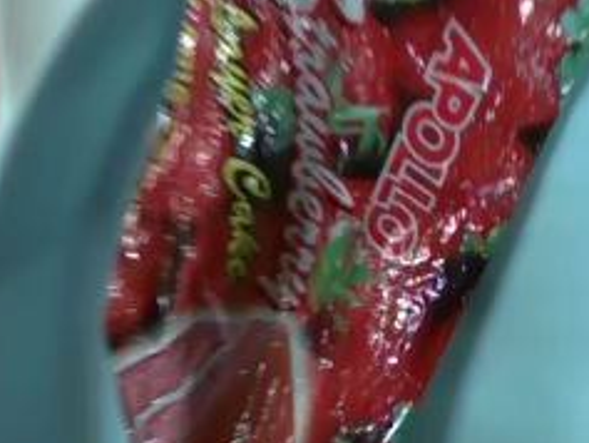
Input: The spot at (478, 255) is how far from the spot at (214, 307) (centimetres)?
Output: ~3.9 cm
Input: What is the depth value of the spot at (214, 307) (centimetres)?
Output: ~11.9 cm
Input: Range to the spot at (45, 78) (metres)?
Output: ~0.125 m
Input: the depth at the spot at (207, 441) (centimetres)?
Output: ~12.5 cm
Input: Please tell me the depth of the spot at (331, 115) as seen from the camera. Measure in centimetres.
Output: ~11.4 cm
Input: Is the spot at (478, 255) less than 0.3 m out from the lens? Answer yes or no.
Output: Yes
